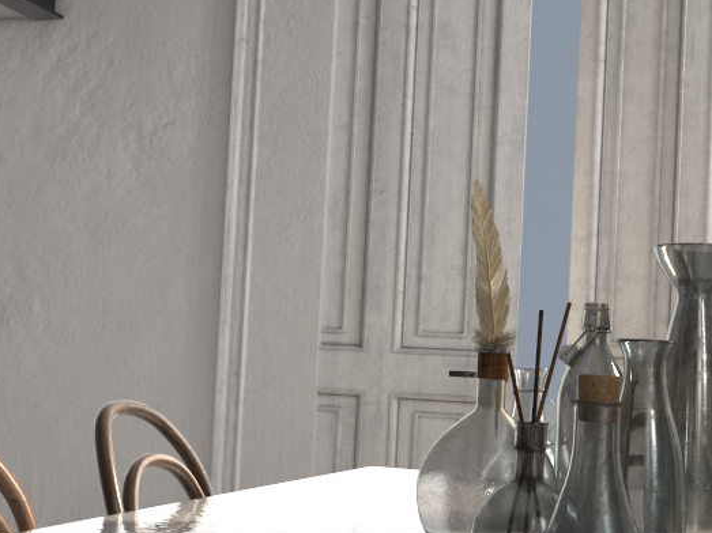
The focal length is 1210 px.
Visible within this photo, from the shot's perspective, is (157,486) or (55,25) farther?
(55,25)

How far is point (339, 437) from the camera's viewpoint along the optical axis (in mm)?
4733

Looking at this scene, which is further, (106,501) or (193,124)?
(193,124)

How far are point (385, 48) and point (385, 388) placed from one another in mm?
1342

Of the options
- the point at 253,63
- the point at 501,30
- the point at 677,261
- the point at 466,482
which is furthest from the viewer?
the point at 253,63

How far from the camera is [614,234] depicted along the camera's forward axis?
188 inches

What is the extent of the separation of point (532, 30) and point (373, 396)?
40863mm

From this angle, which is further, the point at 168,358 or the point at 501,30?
the point at 168,358

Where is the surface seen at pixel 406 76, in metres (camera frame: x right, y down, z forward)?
(0.20, -0.74, 4.77)

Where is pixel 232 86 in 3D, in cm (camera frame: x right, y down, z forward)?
(-51, -73, 494)

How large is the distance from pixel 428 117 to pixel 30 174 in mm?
1799

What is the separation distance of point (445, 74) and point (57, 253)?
72.2 inches

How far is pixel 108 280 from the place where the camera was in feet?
16.7

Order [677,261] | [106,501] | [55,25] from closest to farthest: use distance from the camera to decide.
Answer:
[677,261] < [106,501] < [55,25]

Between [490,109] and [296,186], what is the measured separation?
0.83m

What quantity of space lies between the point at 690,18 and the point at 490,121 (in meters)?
0.84

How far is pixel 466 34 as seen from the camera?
186 inches

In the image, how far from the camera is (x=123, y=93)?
16.9 ft

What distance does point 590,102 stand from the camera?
16.1ft

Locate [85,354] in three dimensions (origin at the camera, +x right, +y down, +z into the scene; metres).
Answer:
(-1.16, 0.37, 5.11)

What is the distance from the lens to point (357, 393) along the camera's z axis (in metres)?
4.72

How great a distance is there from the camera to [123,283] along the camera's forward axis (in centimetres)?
508

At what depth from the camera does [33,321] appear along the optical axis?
5207 millimetres
